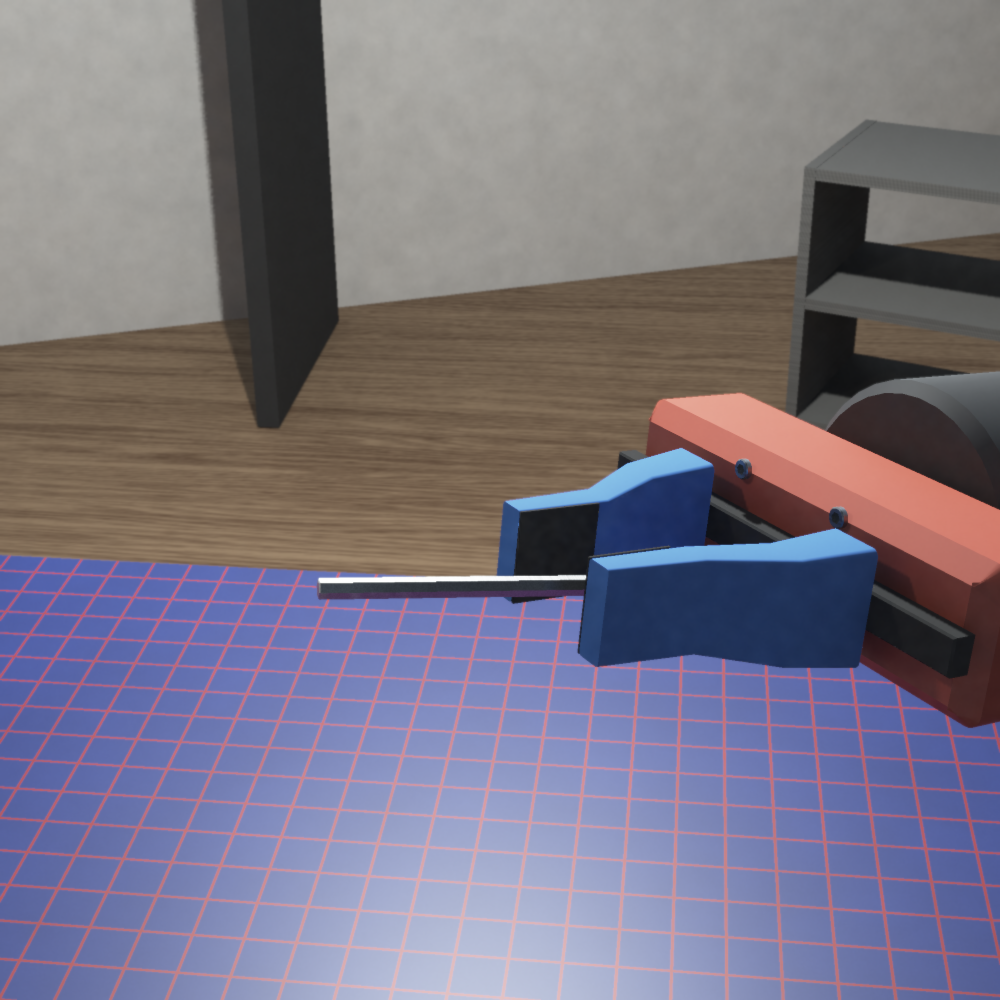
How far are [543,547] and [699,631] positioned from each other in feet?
0.13

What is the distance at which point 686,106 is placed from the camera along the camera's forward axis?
3.28 meters

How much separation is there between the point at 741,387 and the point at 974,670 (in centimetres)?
258.1

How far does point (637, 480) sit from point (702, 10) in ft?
9.85

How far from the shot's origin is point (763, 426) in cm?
40.8

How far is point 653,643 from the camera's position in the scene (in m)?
0.34

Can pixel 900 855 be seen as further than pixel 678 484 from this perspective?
Yes

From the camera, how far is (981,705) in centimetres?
33.8

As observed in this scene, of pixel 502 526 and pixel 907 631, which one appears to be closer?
pixel 907 631

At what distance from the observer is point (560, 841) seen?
67.4cm

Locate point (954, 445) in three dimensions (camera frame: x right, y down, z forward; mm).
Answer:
(105, -13, 379)

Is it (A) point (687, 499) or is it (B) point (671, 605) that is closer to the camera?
(B) point (671, 605)

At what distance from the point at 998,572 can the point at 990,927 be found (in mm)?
344

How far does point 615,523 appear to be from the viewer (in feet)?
1.22

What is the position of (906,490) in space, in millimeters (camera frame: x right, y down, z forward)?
(91, -2, 370)

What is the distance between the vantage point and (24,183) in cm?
297.2

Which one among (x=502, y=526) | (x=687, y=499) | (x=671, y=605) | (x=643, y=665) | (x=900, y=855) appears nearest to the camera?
(x=671, y=605)

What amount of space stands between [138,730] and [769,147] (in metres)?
2.85

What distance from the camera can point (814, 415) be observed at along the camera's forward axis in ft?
5.79

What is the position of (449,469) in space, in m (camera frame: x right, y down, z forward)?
(-0.080, -0.048, 2.606)

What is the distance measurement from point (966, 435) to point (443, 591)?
0.420 ft

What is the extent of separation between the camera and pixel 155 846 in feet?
2.21

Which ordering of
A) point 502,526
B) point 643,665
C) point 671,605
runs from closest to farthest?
point 671,605, point 502,526, point 643,665
